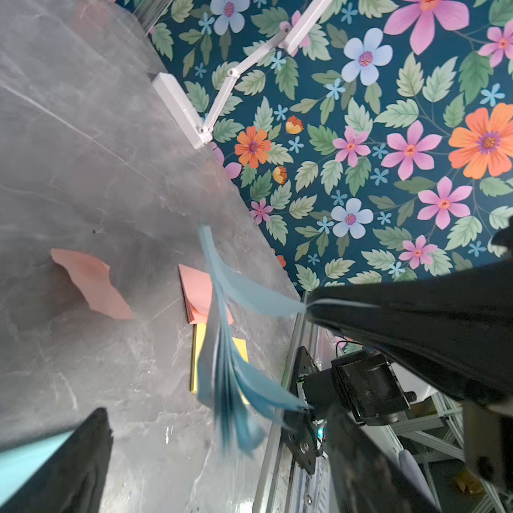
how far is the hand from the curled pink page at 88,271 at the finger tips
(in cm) Around 20.6 cm.
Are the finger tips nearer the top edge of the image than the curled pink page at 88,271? No.
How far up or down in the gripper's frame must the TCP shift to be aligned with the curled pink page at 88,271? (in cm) 3.8 cm down.
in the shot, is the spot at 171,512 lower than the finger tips Yes.
